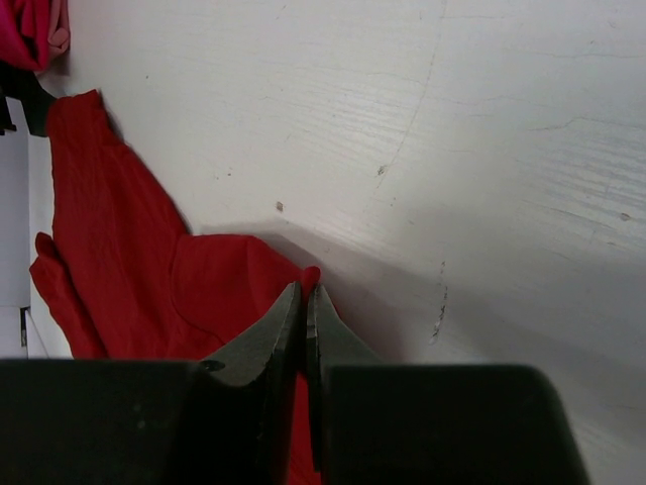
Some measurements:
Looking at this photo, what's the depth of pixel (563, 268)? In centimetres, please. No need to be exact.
13

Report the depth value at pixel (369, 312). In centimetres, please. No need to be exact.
19

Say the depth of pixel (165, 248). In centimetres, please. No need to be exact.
32

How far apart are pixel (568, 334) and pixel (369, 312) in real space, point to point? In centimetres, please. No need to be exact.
8

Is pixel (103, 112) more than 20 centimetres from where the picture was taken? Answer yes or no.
Yes

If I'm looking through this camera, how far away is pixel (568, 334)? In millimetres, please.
131

